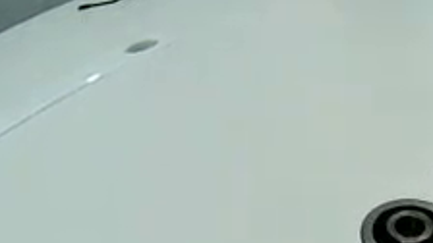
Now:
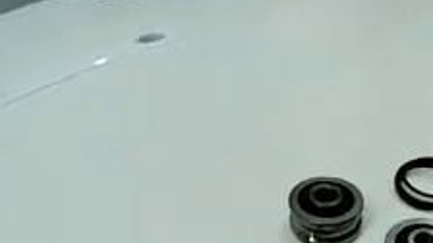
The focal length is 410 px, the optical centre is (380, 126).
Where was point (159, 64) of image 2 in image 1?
[155, 75]
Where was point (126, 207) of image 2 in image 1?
out of view
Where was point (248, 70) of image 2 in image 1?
[259, 69]
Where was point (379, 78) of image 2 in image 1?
[410, 62]
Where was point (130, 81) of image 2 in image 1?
[124, 99]
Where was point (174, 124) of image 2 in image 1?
[184, 145]
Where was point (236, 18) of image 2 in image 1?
[233, 13]
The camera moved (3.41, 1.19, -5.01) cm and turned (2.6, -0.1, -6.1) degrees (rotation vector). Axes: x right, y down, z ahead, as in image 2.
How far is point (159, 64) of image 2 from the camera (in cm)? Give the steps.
In image 1: (155, 75)
Lens distortion: too large to triangulate
Depth: about 40.6 cm
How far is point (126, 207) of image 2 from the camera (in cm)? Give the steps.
In image 1: out of view, so can't triangulate
Depth: about 21.5 cm
